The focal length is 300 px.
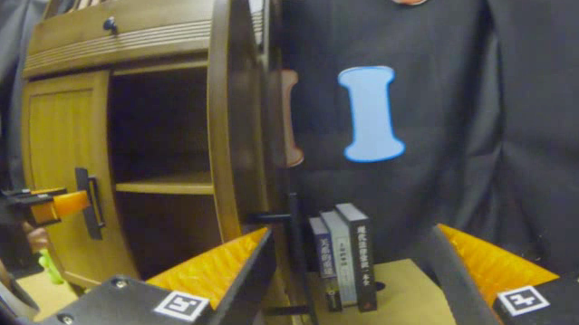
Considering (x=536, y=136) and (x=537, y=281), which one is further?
(x=536, y=136)

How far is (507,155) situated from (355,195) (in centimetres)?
50.5

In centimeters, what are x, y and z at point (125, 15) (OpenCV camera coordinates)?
(-30.8, -26.4, 39.4)

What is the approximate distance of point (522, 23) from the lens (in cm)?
56.8

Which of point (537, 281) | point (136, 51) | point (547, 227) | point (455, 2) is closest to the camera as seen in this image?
point (537, 281)

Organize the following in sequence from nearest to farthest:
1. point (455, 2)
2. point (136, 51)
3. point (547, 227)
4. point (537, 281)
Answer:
point (537, 281)
point (136, 51)
point (547, 227)
point (455, 2)

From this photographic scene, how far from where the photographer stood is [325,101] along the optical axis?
0.791 metres

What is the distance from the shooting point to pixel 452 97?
74.3 cm

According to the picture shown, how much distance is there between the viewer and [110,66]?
40.3 centimetres

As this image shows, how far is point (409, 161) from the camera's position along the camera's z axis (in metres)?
0.789

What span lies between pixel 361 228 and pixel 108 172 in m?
0.480

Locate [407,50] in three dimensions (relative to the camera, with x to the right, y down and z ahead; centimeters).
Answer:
(34.8, -37.8, 75.6)

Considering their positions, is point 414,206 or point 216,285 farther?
point 414,206

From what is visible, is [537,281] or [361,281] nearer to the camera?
[537,281]

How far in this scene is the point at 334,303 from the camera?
629mm

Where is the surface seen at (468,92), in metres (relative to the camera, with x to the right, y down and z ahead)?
(0.549, -0.230, 0.746)

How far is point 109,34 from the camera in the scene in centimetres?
39.6

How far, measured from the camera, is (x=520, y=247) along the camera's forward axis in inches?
27.95

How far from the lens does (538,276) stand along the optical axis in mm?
76

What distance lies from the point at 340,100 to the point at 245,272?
737 mm

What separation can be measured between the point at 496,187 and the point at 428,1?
75.7cm

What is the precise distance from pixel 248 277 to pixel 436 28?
0.946m

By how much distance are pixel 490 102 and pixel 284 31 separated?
69.8cm
